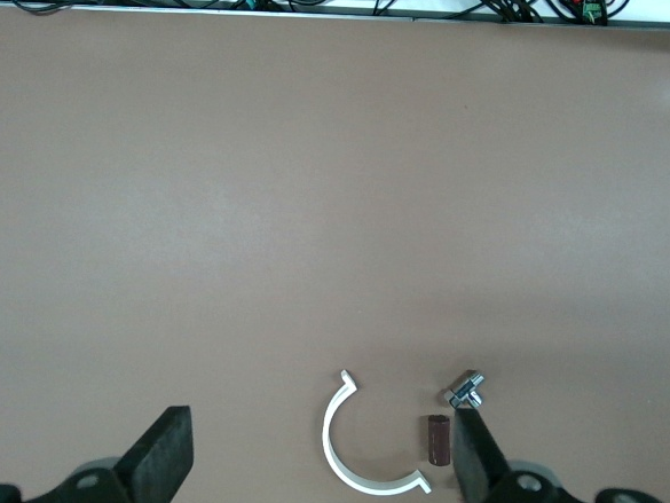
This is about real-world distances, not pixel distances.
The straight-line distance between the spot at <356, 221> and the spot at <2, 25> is 55.4 cm.
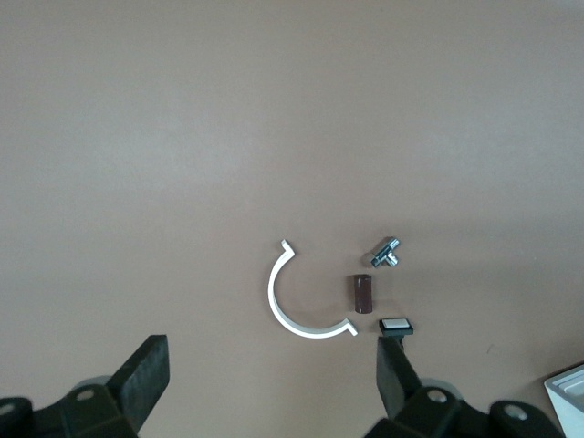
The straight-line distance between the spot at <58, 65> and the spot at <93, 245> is 29.6 cm.
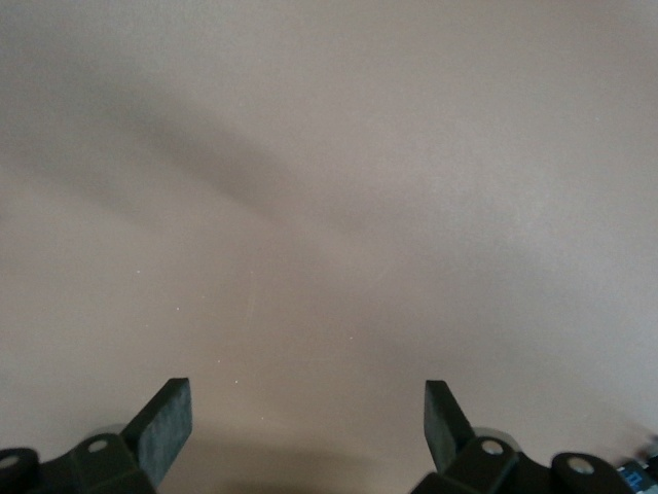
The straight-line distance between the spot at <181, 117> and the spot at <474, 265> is 24.7 cm.
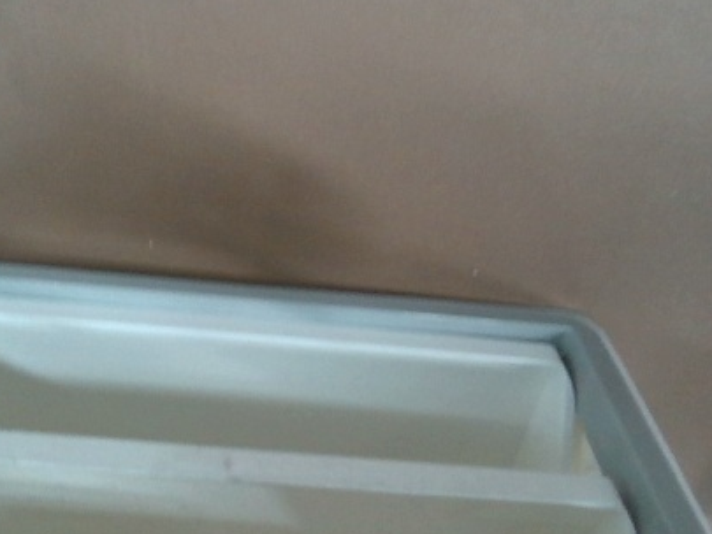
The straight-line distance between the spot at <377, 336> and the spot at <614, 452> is 9.1 cm.
